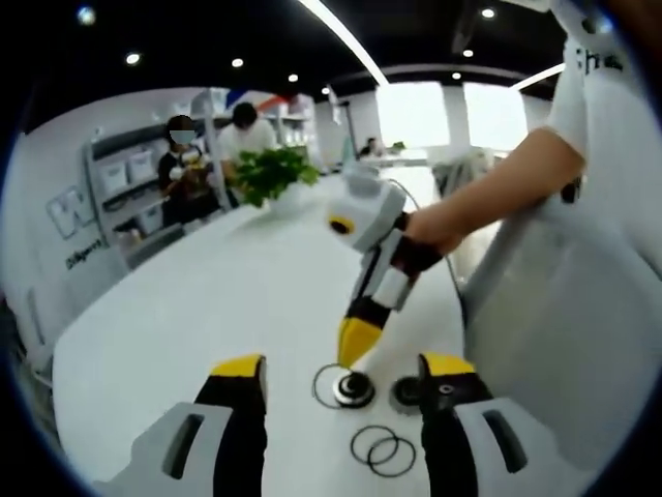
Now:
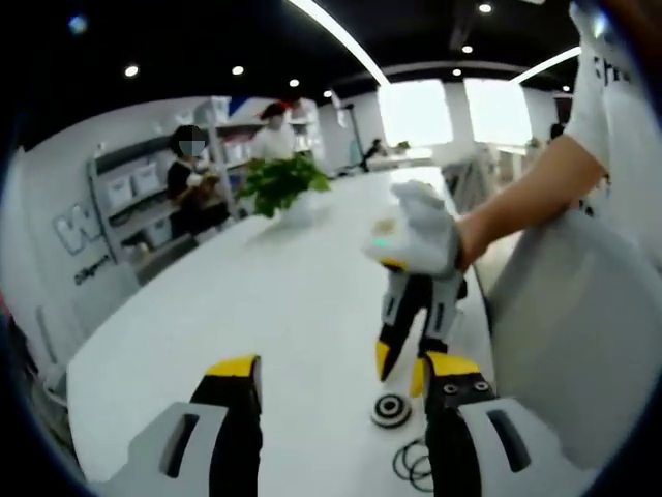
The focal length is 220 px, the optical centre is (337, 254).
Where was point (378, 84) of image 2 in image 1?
[377, 84]
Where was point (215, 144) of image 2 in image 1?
[211, 135]
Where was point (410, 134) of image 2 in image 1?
[406, 135]
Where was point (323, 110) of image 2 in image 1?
[320, 106]
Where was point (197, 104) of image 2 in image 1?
[195, 94]
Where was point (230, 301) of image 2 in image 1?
[212, 284]
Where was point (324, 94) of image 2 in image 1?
[322, 91]
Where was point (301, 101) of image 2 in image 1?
[299, 97]
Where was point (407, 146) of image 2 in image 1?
[402, 147]
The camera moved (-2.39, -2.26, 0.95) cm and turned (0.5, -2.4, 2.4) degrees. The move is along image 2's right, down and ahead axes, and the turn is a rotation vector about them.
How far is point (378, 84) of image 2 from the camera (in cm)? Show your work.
Same point in image 1: (377, 84)
Lens distortion: too large to triangulate
Depth by eye ≈ 378.0 cm
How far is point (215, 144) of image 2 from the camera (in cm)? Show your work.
Same point in image 1: (211, 135)
Lens distortion: too large to triangulate
Depth by eye ≈ 192.9 cm
